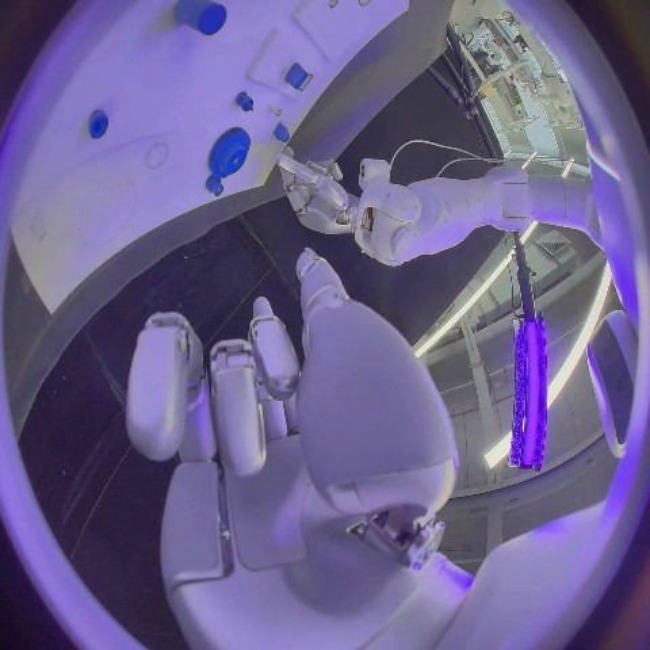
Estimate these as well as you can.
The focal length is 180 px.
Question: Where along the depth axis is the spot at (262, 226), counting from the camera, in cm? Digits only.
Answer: 86.1

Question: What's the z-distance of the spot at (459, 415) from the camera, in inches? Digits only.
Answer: 85.9

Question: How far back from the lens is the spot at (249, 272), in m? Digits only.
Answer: 0.834

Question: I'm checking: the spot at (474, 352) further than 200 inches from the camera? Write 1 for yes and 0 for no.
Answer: 0

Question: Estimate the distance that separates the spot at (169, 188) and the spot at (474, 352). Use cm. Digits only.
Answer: 301.8

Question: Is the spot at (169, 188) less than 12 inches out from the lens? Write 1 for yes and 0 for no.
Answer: 1

